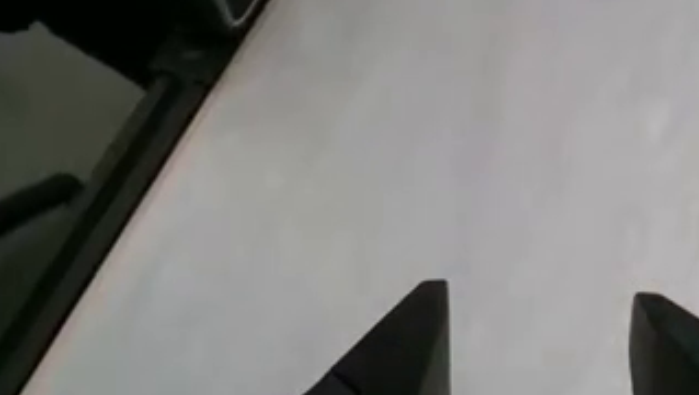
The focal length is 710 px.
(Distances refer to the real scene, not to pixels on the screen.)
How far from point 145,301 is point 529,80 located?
6.16 inches

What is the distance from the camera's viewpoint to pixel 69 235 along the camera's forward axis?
0.252 metres

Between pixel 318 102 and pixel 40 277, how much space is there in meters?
0.108

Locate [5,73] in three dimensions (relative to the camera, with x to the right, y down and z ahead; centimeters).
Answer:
(-57.8, -21.1, 133.7)

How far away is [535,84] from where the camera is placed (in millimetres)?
267

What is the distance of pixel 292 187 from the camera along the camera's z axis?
253 mm

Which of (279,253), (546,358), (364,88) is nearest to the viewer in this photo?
(546,358)

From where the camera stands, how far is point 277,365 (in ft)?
0.725

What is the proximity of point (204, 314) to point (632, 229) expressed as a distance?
144 millimetres

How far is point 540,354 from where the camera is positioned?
0.706 feet

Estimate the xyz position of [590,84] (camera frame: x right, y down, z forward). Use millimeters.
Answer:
(93, -44, 265)

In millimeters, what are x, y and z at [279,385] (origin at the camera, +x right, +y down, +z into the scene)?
(-20, 56, 218)

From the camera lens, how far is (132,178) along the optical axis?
26.3cm

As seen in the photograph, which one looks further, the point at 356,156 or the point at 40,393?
the point at 356,156

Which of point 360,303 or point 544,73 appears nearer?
point 360,303

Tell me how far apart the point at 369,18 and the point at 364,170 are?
0.234 feet

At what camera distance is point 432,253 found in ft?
0.773

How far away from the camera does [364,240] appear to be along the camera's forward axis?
0.241 metres

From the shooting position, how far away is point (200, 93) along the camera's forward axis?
0.277 meters

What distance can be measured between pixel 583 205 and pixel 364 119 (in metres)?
0.086

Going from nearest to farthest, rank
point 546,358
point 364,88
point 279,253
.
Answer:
point 546,358, point 279,253, point 364,88

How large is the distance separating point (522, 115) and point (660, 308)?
17.5 cm

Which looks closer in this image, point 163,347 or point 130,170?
point 163,347
